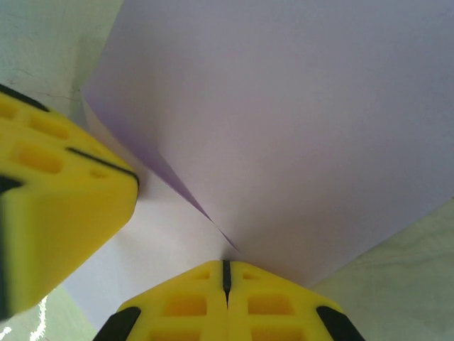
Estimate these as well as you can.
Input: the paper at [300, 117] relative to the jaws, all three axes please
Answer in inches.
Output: 0.7 in right, 2.1 in up and 0.0 in forward
